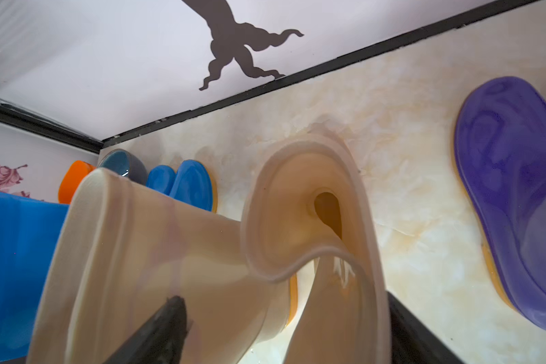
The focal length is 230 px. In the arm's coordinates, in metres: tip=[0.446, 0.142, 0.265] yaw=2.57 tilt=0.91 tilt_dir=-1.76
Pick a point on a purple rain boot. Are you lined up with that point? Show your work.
Purple rain boot: at (540, 185)
Going straight down, the gripper lands at: (363, 282)
Gap right in the image ≈ 0.160 m
Gap up in the image ≈ 0.076 m
Image right, in the arm's axes = (cos(yaw), sin(yaw)) = (cos(2.57), sin(2.57)) = (-0.841, 0.541)
Image up, in the arm's axes = (-sin(yaw), cos(yaw)) = (-0.541, -0.841)
Move = gap right × image right + gap up × image up = 0.160 × (-0.841, 0.541) + 0.076 × (-0.541, -0.841) = (-0.176, 0.023) m
Goal = tip + move = (0.446, 0.142) + (-0.176, 0.023) = (0.270, 0.165) m
Length of the move = √((-0.176)² + 0.023²) = 0.177 m
Lined up (within 0.02 m)? 0.177 ≥ 0.02, so no
